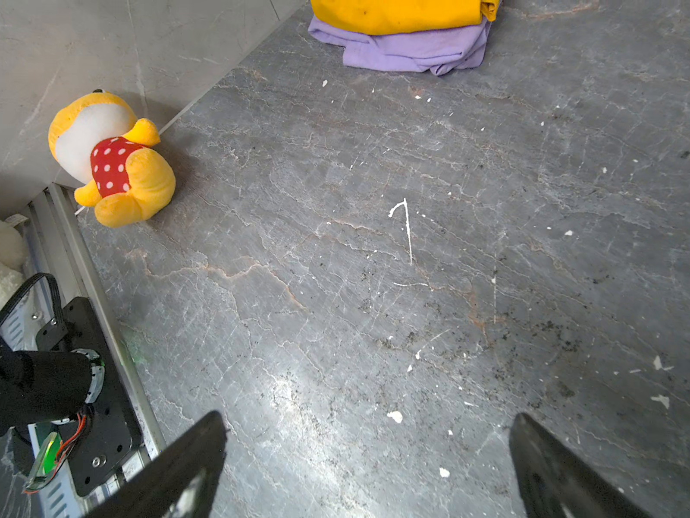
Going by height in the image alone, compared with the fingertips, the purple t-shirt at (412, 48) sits higher.
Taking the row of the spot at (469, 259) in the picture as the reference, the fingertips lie below it.
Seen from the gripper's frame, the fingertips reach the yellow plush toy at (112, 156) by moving 30.7 cm to the left, 3.7 cm up and 28.6 cm forward.
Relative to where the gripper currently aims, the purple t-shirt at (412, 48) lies 4.1 cm to the right and 14.1 cm up.
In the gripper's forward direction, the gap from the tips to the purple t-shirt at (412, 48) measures 33.6 cm.
